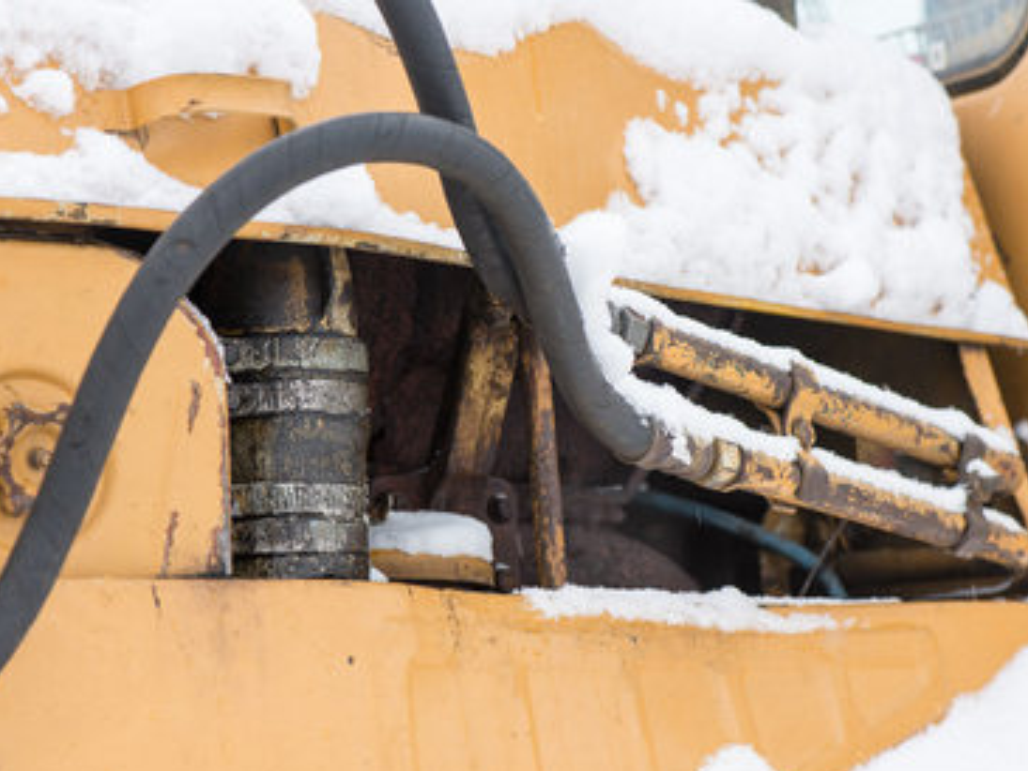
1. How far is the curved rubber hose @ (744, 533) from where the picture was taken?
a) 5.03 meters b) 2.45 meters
b
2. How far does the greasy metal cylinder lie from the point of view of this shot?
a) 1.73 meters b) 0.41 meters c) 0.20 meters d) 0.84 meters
a
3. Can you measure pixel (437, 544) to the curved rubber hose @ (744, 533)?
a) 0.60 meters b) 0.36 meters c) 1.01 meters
a
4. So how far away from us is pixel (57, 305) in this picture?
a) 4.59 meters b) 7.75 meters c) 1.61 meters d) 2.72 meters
c
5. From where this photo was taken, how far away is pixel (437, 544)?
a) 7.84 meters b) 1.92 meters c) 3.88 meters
b
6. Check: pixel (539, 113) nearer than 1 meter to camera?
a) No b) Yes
a
